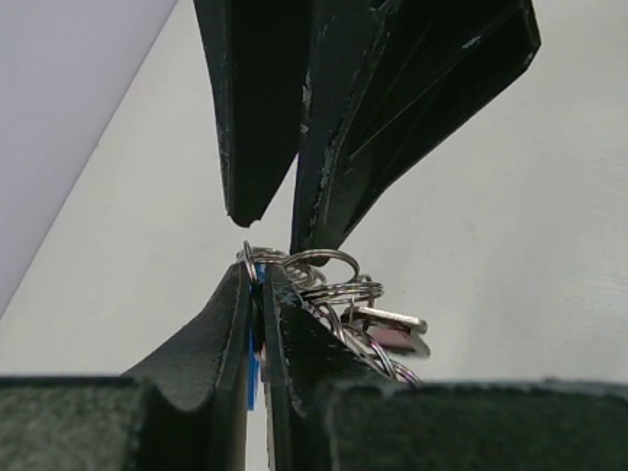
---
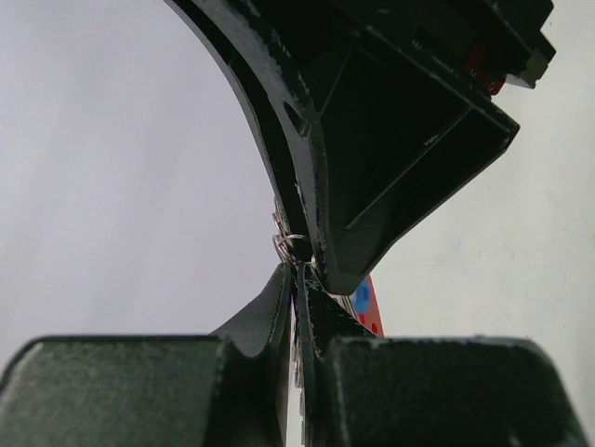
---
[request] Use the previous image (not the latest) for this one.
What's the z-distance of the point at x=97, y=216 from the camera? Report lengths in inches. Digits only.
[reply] 25.9
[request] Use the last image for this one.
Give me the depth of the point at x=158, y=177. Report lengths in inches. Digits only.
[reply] 27.6
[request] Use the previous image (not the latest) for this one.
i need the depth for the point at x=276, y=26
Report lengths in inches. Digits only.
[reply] 5.4
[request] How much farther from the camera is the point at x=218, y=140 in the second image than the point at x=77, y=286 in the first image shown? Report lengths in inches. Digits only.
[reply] 5.7
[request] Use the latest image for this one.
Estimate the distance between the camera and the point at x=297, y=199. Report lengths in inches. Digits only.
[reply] 5.1
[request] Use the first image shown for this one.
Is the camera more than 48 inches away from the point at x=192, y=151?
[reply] no
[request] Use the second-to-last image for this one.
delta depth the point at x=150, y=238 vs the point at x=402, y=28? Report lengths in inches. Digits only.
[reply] 19.0
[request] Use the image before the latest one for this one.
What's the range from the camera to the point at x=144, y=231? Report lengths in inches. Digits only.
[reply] 24.2
